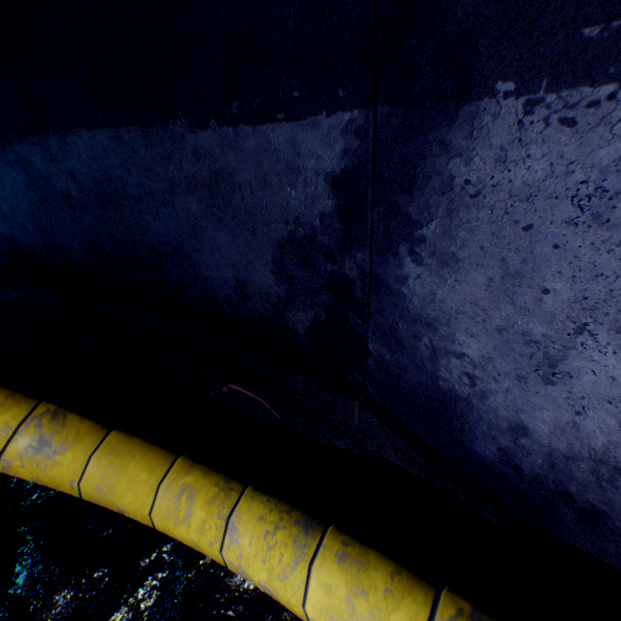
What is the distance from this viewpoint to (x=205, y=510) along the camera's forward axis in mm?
1527

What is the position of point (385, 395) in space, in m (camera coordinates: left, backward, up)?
(-0.45, -1.85, -0.51)

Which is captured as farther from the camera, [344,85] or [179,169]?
[179,169]

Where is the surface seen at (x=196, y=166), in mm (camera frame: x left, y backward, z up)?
(782, -2129, 988)

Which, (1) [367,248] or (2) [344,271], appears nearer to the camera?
(1) [367,248]

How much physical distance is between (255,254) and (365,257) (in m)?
0.87

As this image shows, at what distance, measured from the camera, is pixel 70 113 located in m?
2.55

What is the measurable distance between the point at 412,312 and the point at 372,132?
80 cm

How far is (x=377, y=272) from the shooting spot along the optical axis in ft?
5.11

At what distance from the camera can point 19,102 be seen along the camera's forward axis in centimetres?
275

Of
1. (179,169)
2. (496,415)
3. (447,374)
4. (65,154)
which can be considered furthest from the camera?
(65,154)

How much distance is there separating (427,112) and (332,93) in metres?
0.46

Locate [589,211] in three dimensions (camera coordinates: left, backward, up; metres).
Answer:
(-0.74, -0.82, 0.26)

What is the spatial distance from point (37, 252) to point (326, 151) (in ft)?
13.4

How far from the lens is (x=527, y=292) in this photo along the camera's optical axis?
102 cm

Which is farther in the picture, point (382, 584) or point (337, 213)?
point (337, 213)

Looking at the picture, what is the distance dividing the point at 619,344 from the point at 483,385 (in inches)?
19.0

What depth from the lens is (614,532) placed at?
105cm

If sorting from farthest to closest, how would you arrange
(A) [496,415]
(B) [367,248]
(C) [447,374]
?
(B) [367,248], (C) [447,374], (A) [496,415]

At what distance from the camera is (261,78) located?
1.50 meters

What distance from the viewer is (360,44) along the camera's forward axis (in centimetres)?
117

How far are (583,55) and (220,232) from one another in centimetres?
203

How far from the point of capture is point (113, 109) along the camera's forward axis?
2.29 meters
